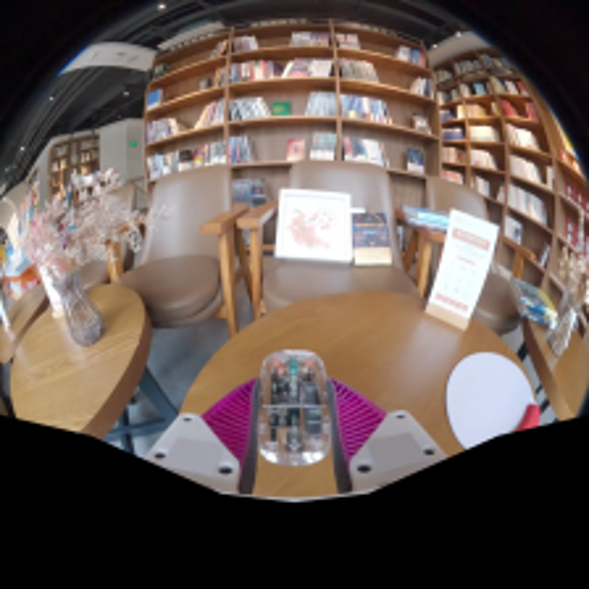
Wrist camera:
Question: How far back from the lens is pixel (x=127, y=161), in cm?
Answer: Close to 404.9 cm.

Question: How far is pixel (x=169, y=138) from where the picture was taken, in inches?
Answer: About 56.1 in from the camera.

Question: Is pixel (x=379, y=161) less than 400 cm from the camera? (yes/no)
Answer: Yes.

